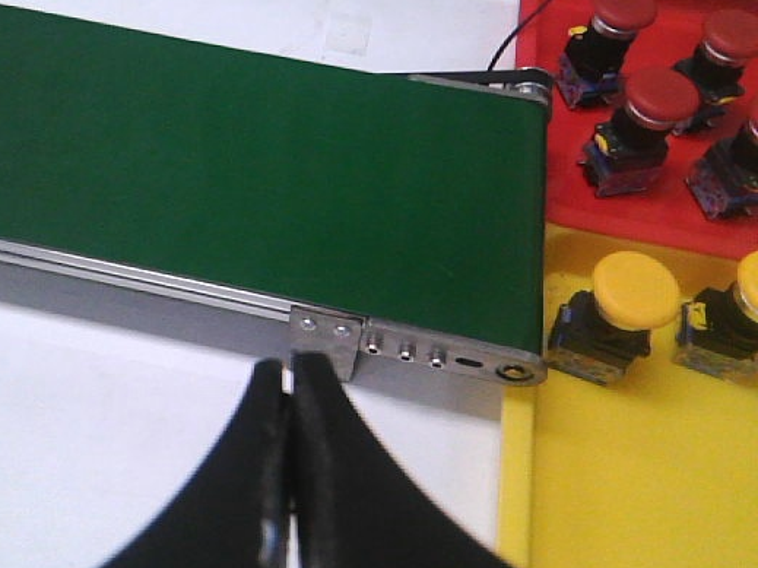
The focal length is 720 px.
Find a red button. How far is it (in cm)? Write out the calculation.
Pixel: (627, 8)
Edge pixels: (595, 8), (656, 8)
Span in pixels = 656 - 595 = 61 px
True span ≈ 3.4 cm
Depth = focal length × true span / span in pixels = 720 × 3.4 / 61 = 40.1 cm
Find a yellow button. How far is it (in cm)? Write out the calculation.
Pixel: (636, 291)
Edge pixels: (593, 290), (678, 290)
Span in pixels = 678 - 593 = 85 px
True span ≈ 3.6 cm
Depth = focal length × true span / span in pixels = 720 × 3.6 / 85 = 30.5 cm
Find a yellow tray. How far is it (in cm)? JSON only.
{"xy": [630, 478], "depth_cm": 34.7}
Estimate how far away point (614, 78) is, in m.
0.455
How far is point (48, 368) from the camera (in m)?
0.372
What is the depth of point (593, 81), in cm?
45.8
